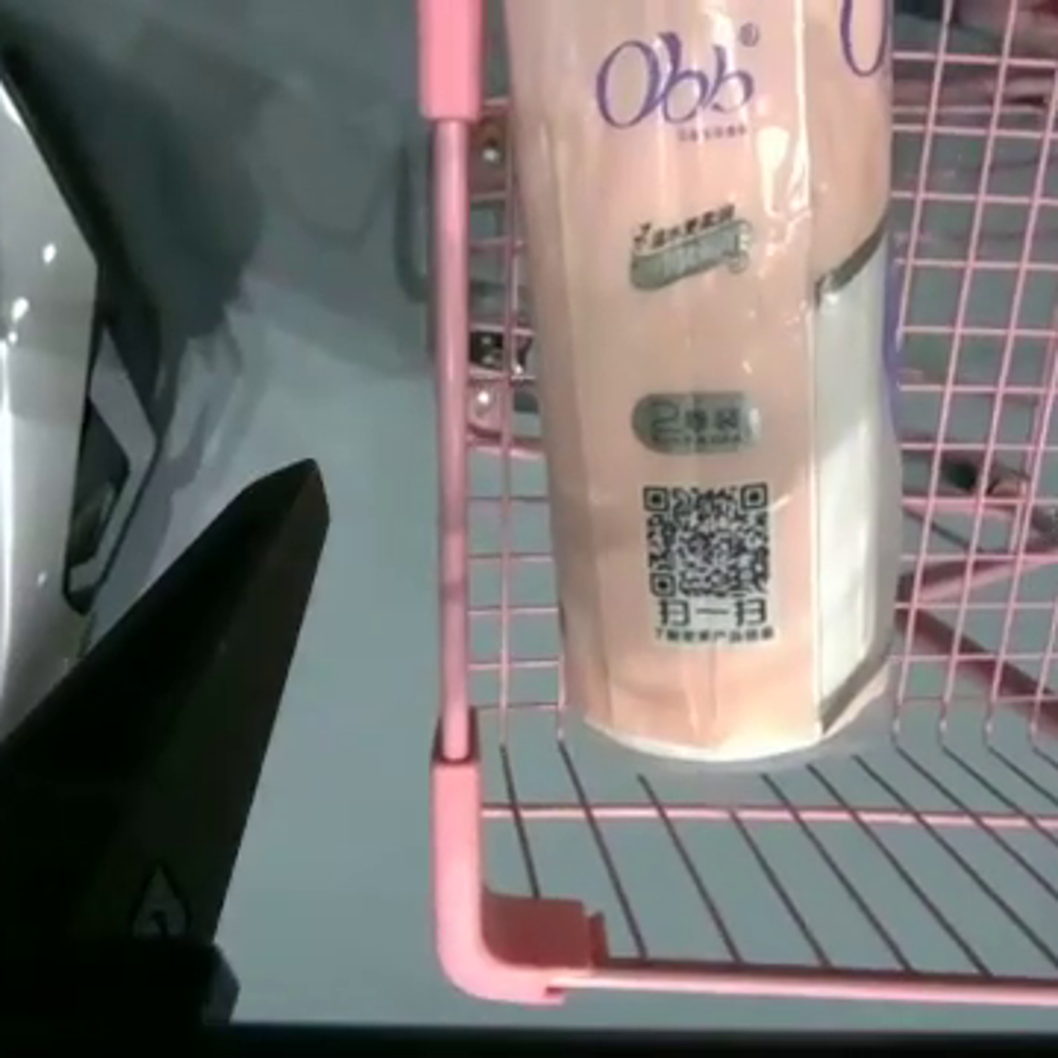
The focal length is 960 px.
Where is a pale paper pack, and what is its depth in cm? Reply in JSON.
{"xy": [697, 104], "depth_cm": 17.5}
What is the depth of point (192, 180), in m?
0.802
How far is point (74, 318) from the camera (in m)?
0.641
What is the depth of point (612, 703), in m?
0.232
